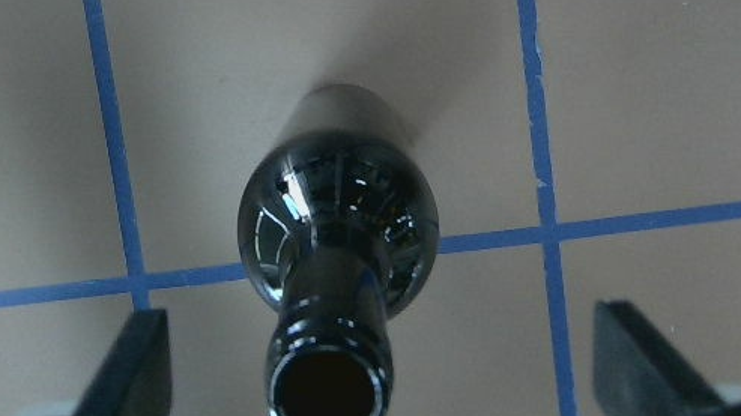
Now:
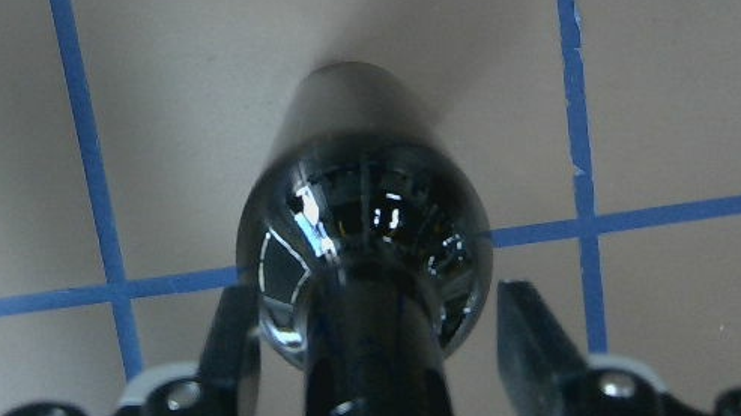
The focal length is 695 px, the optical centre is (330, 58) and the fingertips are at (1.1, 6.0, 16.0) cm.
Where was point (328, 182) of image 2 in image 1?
[309, 169]
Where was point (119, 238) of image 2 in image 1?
[140, 236]
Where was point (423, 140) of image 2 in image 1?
[392, 143]
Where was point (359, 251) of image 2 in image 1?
[330, 216]
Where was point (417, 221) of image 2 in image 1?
[378, 202]
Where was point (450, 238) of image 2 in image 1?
[403, 217]
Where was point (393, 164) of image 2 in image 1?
[362, 157]
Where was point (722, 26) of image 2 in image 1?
[664, 58]
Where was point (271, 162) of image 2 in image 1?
[265, 157]
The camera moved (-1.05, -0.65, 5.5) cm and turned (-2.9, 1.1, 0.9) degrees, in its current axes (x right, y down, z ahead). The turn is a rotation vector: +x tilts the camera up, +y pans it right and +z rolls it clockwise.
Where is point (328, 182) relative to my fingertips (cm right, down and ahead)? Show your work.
Match in image 1: (309, 169)
Lens distortion: small
Without the rotation = (309, 169) rotated by (2.9, -1.1, -0.9) degrees = (297, 134)
Disparity in y = 134 − 182 = -48 px
Pixels from centre = 134 − 58 = 76 px
Depth = (focal length × move down − pixels from centre × move ahead) / disparity = (695 × (-0.65) − 76 × 5.5) / (-48) = (-451.75 − 418) / (-48) = -869.75 / (-48) = 18.1 cm
Right of the camera = (x − centre x) × depth / focal length = (328 − 330) × 18.1 / 695 = -0.1 cm
Down from the camera = (y − centre y) × depth / focal length = (182 − 58) × 18.1 / 695 = 3.2 cm
From the fingertips = (right, down, depth) − fingertips = (-0.1, 3.2, 18.1) − (1.1, 6.0, 16.0) = (-1.2, -2.8, 2.1) cm
If I closed now, would that point be between the fingertips? no
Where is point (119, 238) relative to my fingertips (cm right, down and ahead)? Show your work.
Match in image 1: (140, 236)
Lens distortion: small
Without the rotation = (140, 236) rotated by (2.9, -1.1, -0.9) degrees = (130, 203)
Disparity in y = 203 − 238 = -35 px
Pixels from centre = 203 − 58 = 145 px
Depth = (focal length × move down − pixels from centre × move ahead) / disparity = (695 × (-0.65) − 145 × 5.5) / (-35) = (-451.75 − 797.5) / (-35) = -1249.25 / (-35) = 35.7 cm
Right of the camera = (x − centre x) × depth / focal length = (119 − 330) × 35.7 / 695 = -10.8 cm
Down from the camera = (y − centre y) × depth / focal length = (238 − 58) × 35.7 / 695 = 9.2 cm
From the fingertips = (right, down, depth) − fingertips = (-10.8, 9.2, 35.7) − (1.1, 6.0, 16.0) = (-11.9, 3.2, 19.7) cm
If I closed now, would that point be between the fingertips? no
